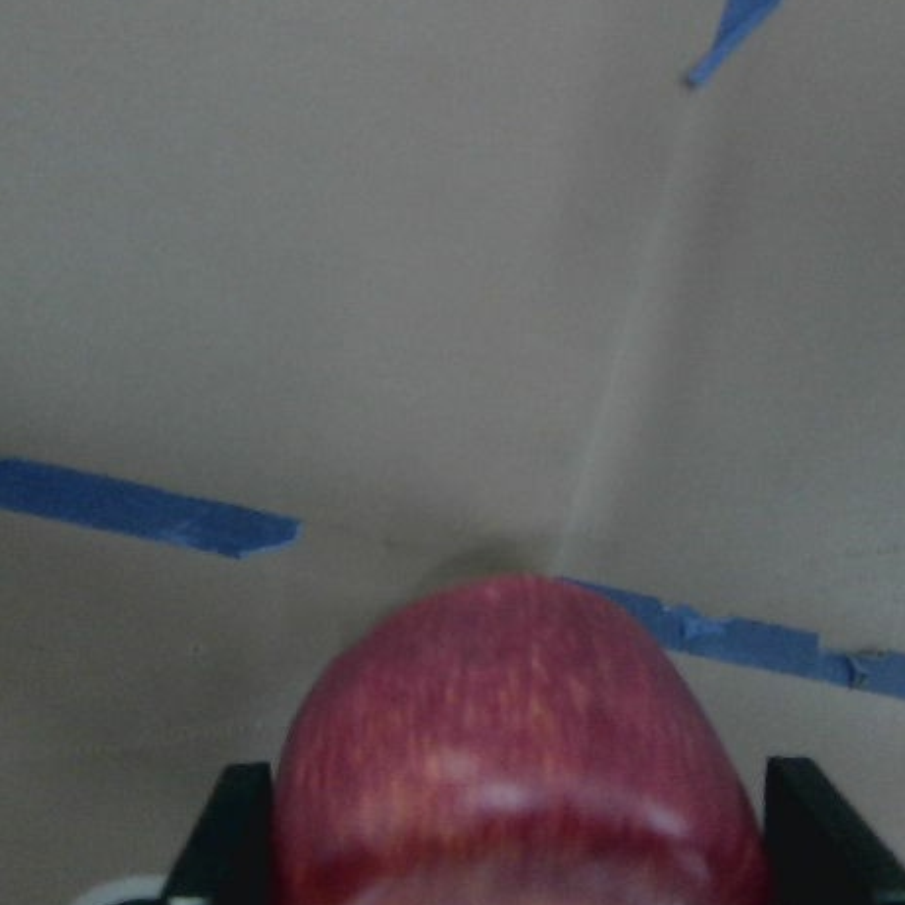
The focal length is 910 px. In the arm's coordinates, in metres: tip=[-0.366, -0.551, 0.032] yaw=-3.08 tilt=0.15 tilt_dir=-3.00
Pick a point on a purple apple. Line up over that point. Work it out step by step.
Purple apple: at (505, 762)
Going straight down, the gripper lands at: (513, 789)
Gap right in the picture ~ -0.008 m
Gap up in the picture ~ 0.019 m
Picture right, in the arm's axes = (cos(yaw), sin(yaw)) = (cos(-3.08), sin(-3.08)) = (-0.998, -0.062)
Picture up, in the arm's axes = (-sin(yaw), cos(yaw)) = (0.062, -0.998)
Move = gap right * picture right + gap up * picture up = -0.008 * (-0.998, -0.062) + 0.019 * (0.062, -0.998) = (0.009, -0.018) m
New position = tip + move = (-0.366, -0.551) + (0.009, -0.018) = (-0.357, -0.569) m
Length of the move = sqrt(0.009**2 + (-0.018)**2) = 0.02012 m
Already lined up (within 0.02 m)? 0.02012 >= 0.02, so no
